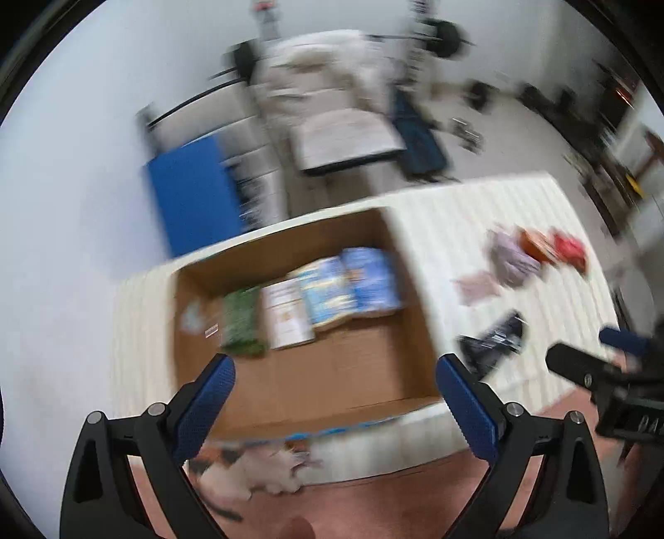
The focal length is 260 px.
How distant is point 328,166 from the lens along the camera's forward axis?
93.1cm

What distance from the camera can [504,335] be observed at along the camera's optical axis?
0.345 meters

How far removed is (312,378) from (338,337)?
0.074 m

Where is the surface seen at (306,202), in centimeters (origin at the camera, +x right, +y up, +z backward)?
(-14.5, 43.8, -134.5)

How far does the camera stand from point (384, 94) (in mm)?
938

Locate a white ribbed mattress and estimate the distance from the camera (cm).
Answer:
[477,216], 44.0 cm

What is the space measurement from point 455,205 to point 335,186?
3.468 feet

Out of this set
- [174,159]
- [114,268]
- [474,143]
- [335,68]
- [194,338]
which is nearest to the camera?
[194,338]

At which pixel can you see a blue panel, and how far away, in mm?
(194, 199), 738 mm

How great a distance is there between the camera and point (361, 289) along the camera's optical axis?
351 mm

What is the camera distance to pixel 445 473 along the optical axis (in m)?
0.288

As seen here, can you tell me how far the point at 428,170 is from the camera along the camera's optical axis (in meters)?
1.268

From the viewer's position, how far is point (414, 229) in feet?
1.456

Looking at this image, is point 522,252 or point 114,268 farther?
point 114,268

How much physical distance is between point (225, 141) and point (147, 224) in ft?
1.348

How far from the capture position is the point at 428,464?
299 mm

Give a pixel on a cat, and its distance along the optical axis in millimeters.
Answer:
(253, 468), 322 millimeters

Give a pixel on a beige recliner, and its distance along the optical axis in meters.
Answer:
(332,124), 1.023 meters

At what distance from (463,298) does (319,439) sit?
0.324 metres

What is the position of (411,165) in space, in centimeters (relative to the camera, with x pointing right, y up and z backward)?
(44.2, 65.7, -128.5)

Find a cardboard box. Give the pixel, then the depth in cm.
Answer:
(290, 373), 37.0 cm
